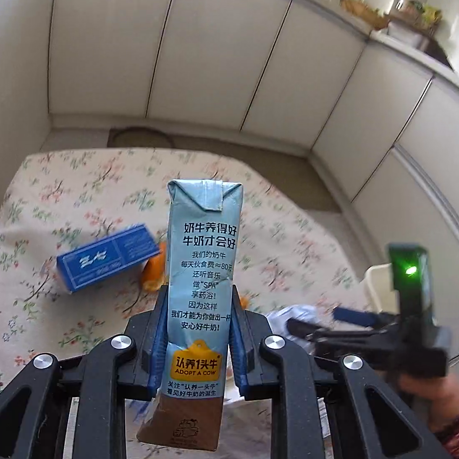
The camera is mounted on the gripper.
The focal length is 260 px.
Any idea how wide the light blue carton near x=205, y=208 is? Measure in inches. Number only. 1.0
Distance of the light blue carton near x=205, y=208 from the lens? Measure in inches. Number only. 4.0
